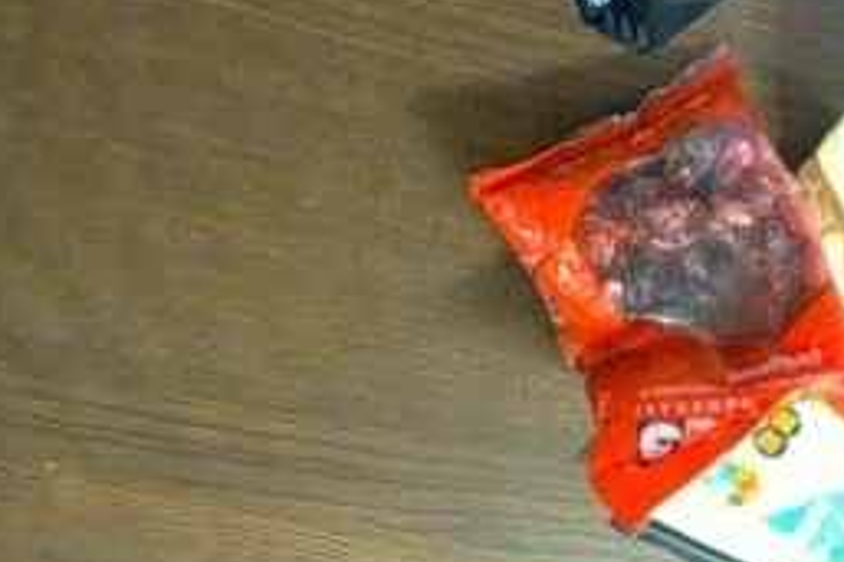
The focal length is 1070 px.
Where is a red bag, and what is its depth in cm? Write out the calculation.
Pixel: (658, 218)
Edges: (591, 128), (745, 429)
Size in the image = sqrt((745 - 591)**2 + (429 - 128)**2) = 338 px
Physical size ~ 11.1 cm
Depth = focal length * physical size / size in the image = 1070 * 11.1 / 338 = 35.1 cm
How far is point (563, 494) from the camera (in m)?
0.395
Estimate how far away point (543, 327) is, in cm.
39.5
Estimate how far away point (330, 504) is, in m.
0.392
